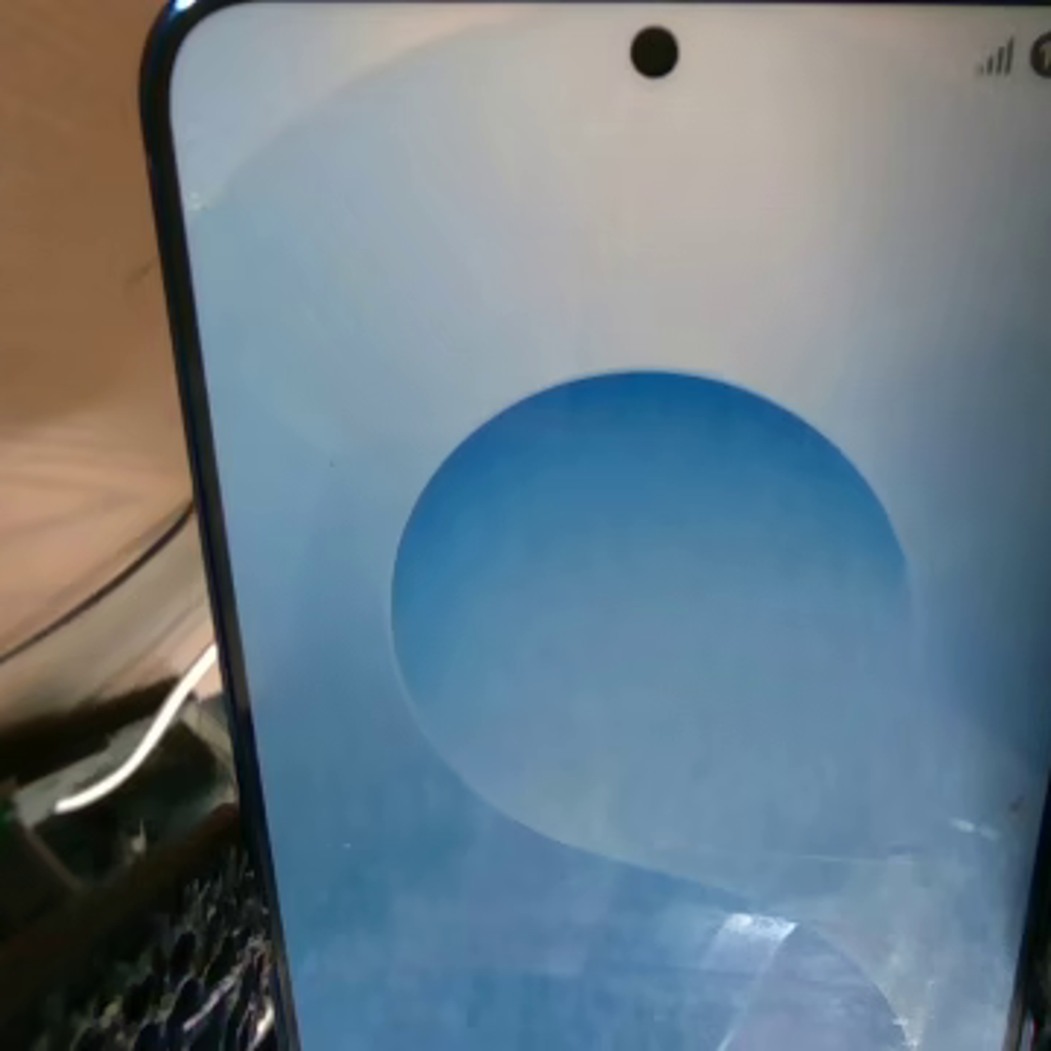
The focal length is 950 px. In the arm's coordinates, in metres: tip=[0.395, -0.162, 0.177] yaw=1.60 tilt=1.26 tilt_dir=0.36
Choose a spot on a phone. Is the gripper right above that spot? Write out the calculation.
Phone: pixel (664, 281)
Where the gripper would land: (651, 861)
Error right in the picture ~ 0.038 m
Error up in the picture ~ 0.024 m
Picture right, in the arm's axes = (cos(yaw), sin(yaw)) = (cos(1.60), sin(1.60)) = (-0.029, 1.000)
Picture up, in the arm's axes = (-sin(yaw), cos(yaw)) = (-1.000, -0.029)
Move = error right * picture right + error up * picture up = 0.038 * (-0.029, 1.000) + 0.024 * (-1.000, -0.029) = (-0.025, 0.037) m
Target = tip + move = (0.395, -0.162) + (-0.025, 0.037) = (0.370, -0.125) m
Distance to move = sqrt((-0.025)**2 + 0.037**2) = 0.045 m
Lined up (within 0.02 m)? 0.045 >= 0.02, so no
